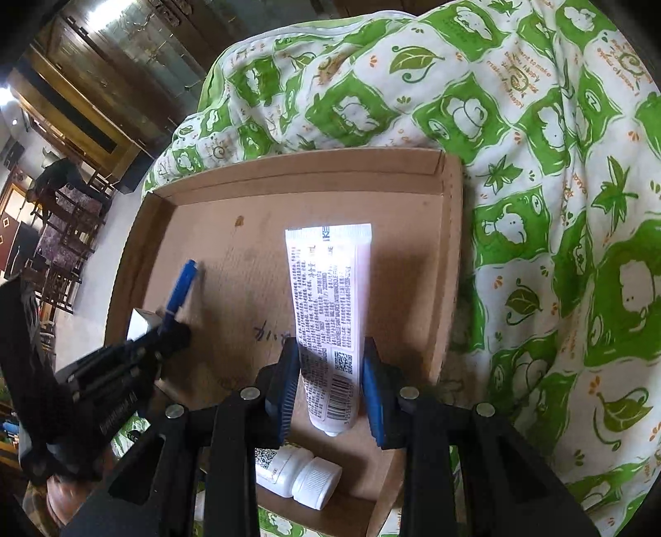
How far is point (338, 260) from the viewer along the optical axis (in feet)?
0.32

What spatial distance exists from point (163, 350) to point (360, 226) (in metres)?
0.17

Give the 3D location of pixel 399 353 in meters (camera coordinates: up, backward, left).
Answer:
(-0.040, -0.125, -0.037)

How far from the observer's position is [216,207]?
22.1 centimetres

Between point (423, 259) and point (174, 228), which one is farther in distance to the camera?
point (174, 228)

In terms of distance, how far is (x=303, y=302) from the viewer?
0.11 meters

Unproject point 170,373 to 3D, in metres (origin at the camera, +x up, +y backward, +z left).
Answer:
(-0.086, -0.184, 0.143)

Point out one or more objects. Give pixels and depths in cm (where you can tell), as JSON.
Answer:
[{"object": "white bottle", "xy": [297, 474], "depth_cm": 9.9}, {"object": "tube", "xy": [326, 289], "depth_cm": 10.1}, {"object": "green-patterned cloth", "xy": [557, 165]}]

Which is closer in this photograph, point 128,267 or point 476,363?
point 476,363

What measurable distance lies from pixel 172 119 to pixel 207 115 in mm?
1851

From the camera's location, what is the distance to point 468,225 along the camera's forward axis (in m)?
0.12

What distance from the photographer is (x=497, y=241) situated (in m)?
0.10

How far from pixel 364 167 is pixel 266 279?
0.10 meters

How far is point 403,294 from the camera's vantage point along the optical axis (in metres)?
0.13

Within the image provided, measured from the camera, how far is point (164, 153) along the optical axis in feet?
0.77

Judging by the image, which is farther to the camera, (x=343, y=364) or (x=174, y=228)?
(x=174, y=228)

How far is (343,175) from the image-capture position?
0.509 feet

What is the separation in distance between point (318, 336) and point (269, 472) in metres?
0.08
